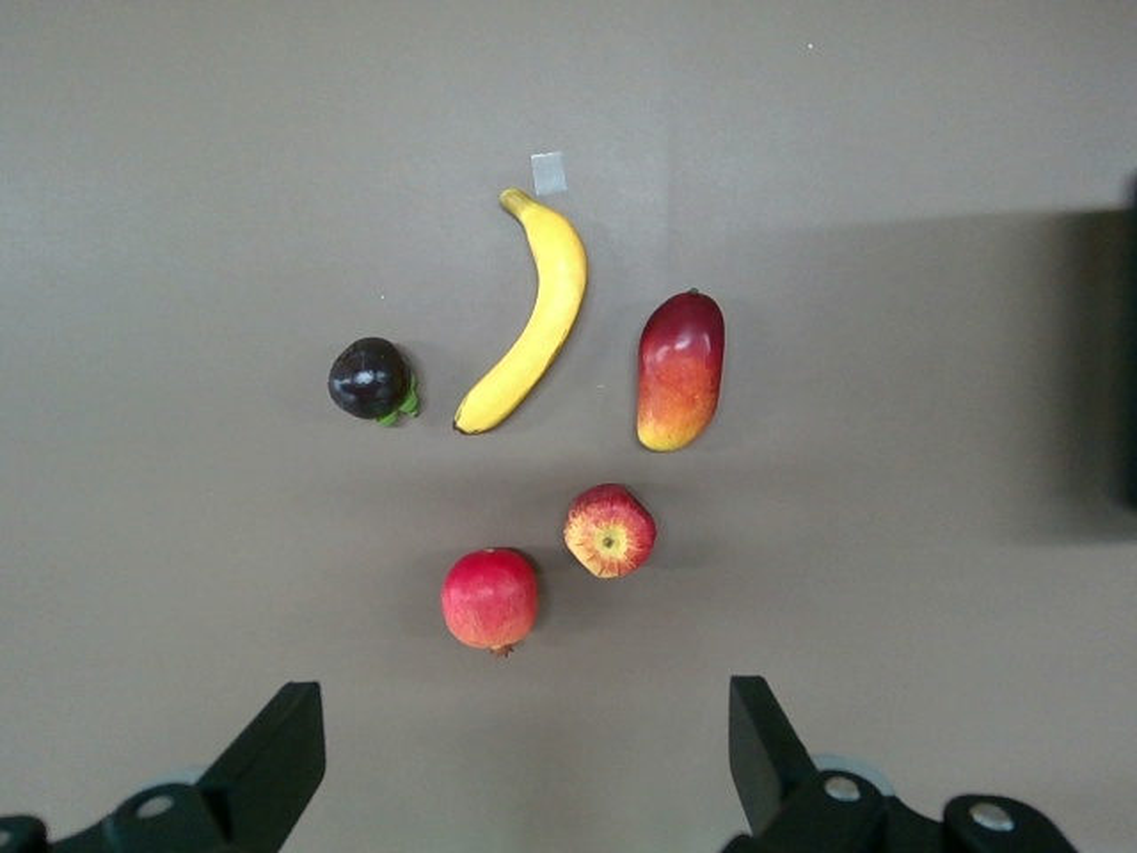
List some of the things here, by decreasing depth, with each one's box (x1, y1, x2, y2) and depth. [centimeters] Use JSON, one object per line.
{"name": "red pomegranate", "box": [441, 547, 538, 658], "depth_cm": 52.3}
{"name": "red apple", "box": [563, 483, 656, 579], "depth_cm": 51.4}
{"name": "yellow banana", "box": [453, 188, 586, 434], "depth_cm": 50.3}

